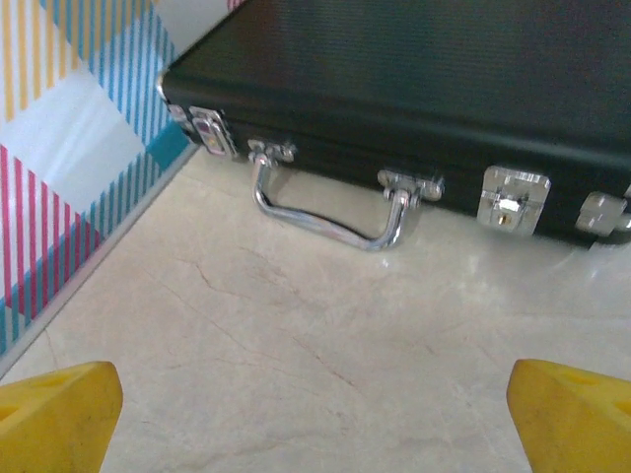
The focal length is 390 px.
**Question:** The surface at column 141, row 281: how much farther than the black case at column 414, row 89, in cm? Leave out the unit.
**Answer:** 5.6

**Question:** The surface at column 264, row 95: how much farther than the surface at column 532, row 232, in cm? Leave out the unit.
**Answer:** 4.3

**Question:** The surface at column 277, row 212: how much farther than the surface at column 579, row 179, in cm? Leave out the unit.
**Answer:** 9.5

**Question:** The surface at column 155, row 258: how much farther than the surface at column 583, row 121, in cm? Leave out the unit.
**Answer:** 10.4

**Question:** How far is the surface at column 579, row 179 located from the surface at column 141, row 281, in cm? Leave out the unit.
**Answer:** 24.6

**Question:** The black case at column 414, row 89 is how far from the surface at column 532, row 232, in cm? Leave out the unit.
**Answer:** 9.2

